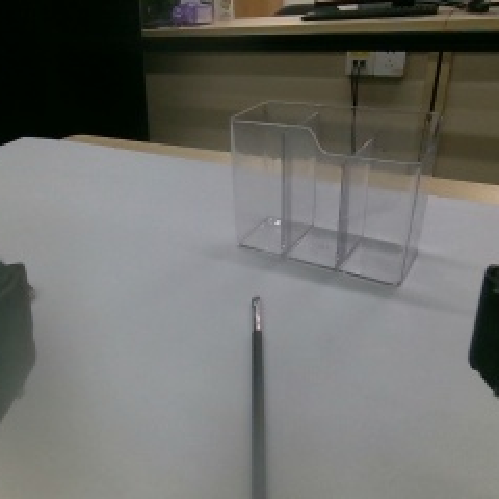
Query: Do you know how wide the holder is (cm)?
Result: about 12.7 centimeters
Query: How far back from the lens is the holder (cm)?
Result: about 28.0 centimeters
